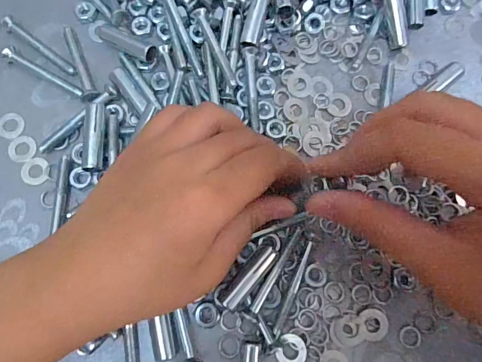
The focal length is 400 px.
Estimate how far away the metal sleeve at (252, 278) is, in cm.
21.2
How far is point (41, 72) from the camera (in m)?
0.244
